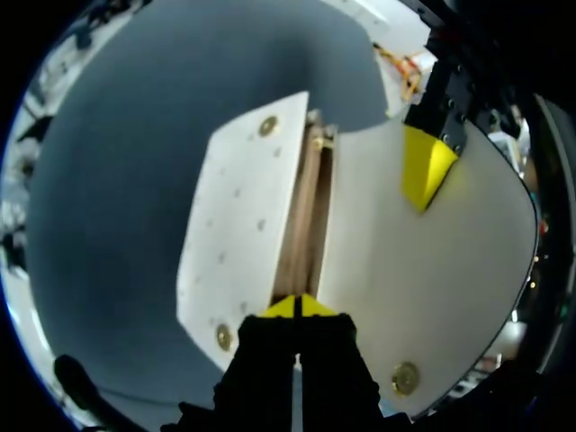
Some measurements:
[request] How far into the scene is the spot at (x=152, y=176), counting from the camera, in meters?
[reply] Depth: 0.164 m.
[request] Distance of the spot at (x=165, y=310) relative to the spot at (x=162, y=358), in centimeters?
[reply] Around 7.6 cm.
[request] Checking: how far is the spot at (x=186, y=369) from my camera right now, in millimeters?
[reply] Estimated at 166 mm.
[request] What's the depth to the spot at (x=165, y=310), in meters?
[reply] Depth: 0.165 m.
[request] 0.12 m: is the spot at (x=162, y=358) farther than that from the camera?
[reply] yes
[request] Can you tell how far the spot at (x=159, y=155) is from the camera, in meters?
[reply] 0.167 m or so.
